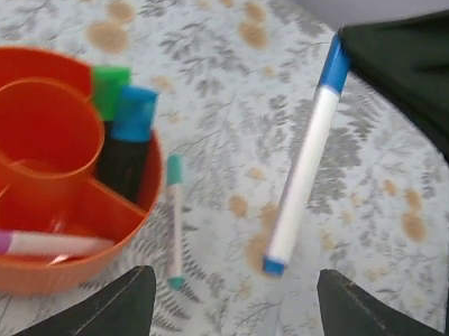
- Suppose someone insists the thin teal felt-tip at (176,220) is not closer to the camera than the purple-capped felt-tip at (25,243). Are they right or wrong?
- Right.
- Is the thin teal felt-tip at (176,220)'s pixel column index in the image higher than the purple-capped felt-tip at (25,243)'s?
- Yes.
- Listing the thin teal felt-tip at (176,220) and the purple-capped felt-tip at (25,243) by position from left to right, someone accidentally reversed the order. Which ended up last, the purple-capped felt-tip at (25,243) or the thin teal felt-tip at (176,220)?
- The purple-capped felt-tip.
